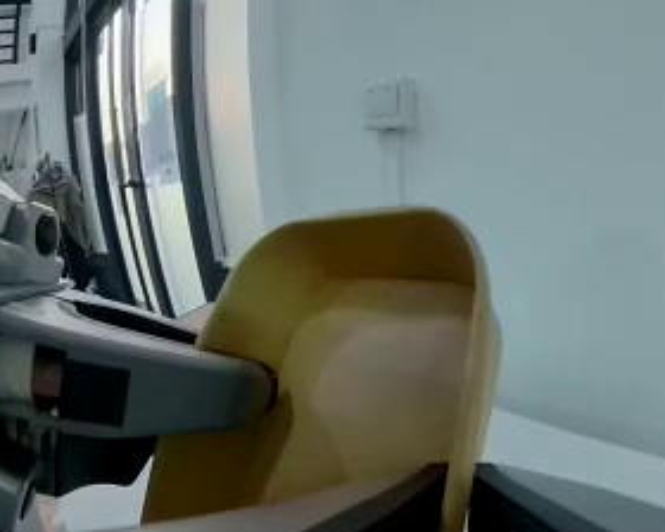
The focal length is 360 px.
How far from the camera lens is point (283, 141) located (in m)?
0.777

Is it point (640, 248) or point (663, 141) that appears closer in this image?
point (663, 141)

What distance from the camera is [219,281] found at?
182.1cm

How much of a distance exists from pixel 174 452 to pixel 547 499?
157 mm

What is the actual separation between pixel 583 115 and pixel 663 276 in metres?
0.252

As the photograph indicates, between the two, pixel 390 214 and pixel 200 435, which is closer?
pixel 390 214

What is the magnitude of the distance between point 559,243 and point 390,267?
0.413 m

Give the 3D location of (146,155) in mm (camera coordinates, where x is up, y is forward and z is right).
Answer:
(625, 2121, -1100)

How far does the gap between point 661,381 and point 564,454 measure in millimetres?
197

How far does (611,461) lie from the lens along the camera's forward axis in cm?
33.6

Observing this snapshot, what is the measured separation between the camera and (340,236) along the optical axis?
156 mm

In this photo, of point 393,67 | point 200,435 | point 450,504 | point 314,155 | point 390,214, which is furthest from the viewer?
point 314,155

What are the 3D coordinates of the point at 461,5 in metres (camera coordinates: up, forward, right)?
(0.393, 0.452, 0.161)

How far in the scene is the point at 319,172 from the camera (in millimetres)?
733

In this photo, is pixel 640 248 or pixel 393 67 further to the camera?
pixel 393 67

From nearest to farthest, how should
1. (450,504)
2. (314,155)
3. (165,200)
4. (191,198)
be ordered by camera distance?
(450,504) → (314,155) → (191,198) → (165,200)

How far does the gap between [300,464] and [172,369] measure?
0.066 meters

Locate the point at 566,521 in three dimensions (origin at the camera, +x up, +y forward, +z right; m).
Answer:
(-0.054, 0.052, 0.044)

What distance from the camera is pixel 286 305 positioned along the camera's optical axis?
0.564 ft

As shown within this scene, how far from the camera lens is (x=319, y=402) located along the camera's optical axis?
0.155 meters

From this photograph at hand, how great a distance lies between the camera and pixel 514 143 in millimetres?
455

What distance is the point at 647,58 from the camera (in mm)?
297

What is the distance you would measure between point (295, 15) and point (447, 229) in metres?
0.741
